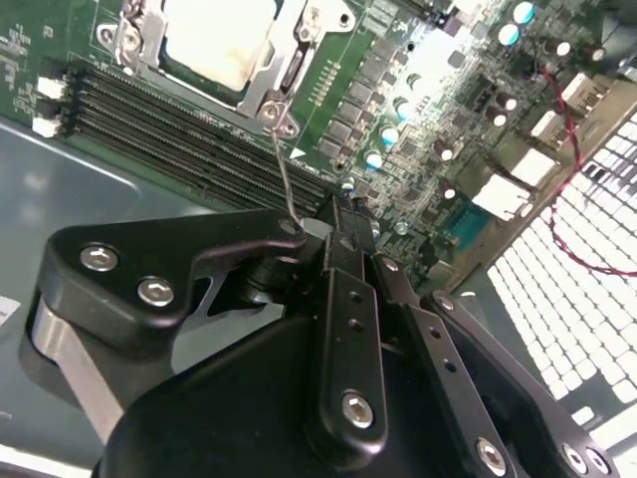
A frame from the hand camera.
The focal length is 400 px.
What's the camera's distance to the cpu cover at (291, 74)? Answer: 182 mm
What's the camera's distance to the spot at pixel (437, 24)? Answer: 161 mm
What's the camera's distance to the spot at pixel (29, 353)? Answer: 77 mm
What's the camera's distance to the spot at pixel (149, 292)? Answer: 69 mm
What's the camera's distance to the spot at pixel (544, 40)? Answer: 175 mm
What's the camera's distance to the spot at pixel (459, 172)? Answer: 209 mm
